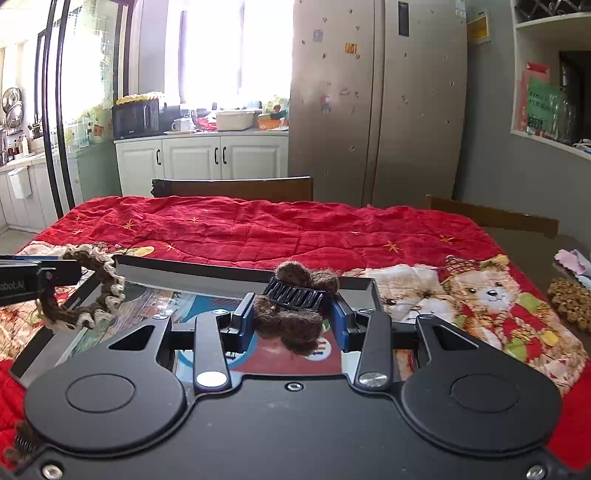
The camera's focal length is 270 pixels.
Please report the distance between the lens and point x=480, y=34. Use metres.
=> 0.91 metres
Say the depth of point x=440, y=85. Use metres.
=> 1.10 metres
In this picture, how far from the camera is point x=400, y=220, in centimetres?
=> 51 centimetres
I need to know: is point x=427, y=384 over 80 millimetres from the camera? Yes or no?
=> no
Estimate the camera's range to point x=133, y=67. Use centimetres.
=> 175 centimetres
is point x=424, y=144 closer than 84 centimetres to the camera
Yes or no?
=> no
